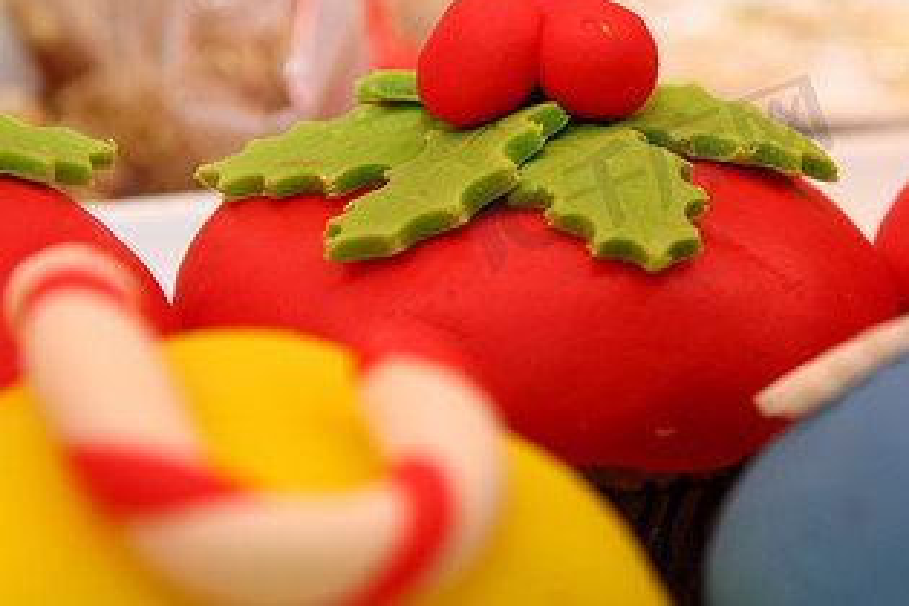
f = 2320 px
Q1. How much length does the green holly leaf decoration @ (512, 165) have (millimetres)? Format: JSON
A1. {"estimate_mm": 64}

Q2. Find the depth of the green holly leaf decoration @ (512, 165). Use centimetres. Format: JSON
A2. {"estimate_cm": 23.2}

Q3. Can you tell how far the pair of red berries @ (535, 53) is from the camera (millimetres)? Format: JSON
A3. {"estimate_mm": 243}

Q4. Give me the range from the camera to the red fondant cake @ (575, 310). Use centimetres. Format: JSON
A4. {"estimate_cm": 22.7}

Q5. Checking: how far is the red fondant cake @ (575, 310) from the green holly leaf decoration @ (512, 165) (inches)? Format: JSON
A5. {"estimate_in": 0.6}

